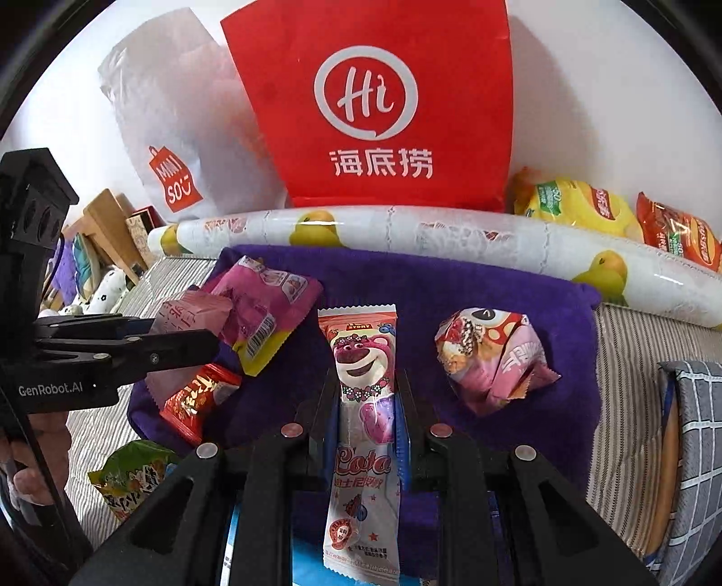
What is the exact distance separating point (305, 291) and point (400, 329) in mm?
86

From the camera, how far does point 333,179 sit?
0.817ft

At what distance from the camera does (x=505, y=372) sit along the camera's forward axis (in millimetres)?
131

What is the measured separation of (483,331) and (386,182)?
0.160 metres

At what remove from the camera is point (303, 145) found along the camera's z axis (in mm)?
225

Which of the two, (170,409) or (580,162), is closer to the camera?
(170,409)

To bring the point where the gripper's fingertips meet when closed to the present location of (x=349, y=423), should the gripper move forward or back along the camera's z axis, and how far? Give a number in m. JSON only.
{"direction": "back", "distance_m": 0.033}

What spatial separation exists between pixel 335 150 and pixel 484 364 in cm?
21.1

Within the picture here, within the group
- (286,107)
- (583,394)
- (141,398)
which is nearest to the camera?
(583,394)

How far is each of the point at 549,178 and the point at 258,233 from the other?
12.30 inches

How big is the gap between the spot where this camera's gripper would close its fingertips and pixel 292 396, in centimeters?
9.0

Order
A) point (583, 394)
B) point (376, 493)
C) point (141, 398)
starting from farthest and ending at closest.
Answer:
point (141, 398)
point (583, 394)
point (376, 493)

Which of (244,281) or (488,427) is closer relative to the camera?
(488,427)

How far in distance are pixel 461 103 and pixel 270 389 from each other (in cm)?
25.8

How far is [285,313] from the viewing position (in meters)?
0.213

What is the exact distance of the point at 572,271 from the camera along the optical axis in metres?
0.167

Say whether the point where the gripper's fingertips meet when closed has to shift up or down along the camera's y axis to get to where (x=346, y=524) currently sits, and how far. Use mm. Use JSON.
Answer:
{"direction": "down", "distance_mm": 42}

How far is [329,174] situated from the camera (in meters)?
0.246

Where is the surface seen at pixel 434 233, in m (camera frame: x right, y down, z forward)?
(0.051, -0.054, 0.199)

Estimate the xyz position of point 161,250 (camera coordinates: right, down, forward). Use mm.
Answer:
(-315, -86, 336)

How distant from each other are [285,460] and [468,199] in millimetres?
230

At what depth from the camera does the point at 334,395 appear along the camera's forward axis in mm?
99

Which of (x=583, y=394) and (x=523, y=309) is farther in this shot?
(x=523, y=309)

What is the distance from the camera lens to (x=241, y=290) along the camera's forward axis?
0.193 m

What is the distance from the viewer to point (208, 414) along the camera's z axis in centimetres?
17.8

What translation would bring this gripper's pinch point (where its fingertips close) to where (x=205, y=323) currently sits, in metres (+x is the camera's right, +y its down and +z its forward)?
(-0.091, -0.027, 0.007)

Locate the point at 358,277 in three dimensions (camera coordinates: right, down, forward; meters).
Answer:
(-0.007, -0.024, 0.236)
